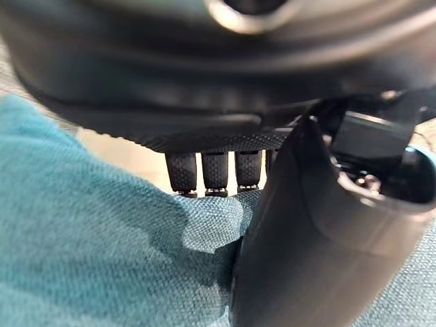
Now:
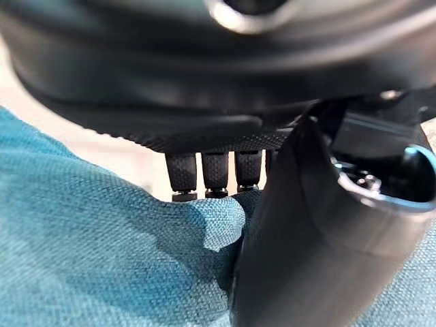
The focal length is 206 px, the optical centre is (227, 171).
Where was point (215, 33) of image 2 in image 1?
on the gripper
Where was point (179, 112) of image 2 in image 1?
on the gripper
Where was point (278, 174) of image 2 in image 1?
on the gripper
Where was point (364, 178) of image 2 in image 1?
on the gripper
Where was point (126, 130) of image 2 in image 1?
on the gripper
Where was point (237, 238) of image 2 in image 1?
moved
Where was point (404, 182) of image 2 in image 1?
on the gripper
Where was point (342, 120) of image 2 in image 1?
on the gripper
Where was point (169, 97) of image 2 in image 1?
on the gripper
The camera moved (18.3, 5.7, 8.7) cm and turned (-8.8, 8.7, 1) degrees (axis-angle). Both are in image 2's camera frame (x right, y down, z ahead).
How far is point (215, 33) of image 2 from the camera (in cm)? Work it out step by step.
Match in image 1: it moves with the camera, so can't triangulate
Depth ≈ 4.5 cm
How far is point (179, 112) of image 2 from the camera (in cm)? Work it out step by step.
Match in image 1: it moves with the camera, so can't triangulate
Depth ≈ 6.1 cm
